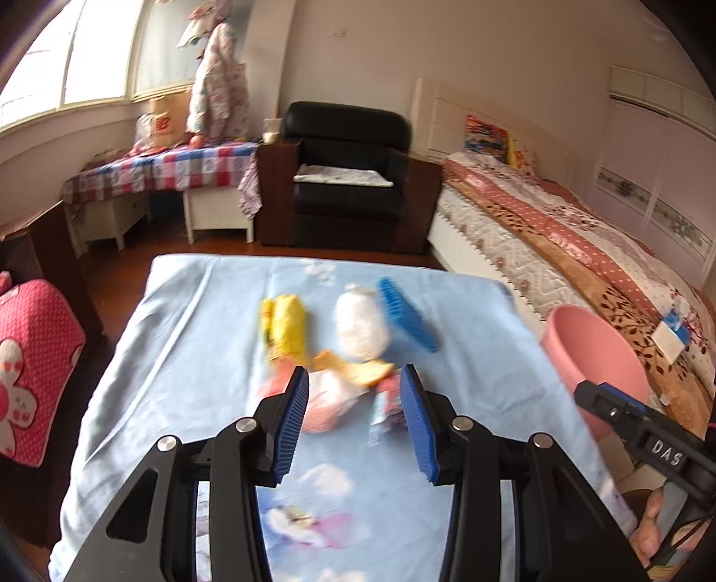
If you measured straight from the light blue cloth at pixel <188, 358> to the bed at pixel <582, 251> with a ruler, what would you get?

96 cm

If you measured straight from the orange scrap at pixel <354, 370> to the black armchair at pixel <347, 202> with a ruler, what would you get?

117 cm

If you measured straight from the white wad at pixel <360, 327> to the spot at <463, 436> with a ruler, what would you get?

17 cm

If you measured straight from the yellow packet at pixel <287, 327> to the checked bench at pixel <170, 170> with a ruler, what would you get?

135 cm

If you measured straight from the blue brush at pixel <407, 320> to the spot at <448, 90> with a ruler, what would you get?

205 cm

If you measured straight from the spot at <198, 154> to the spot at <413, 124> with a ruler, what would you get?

140 cm

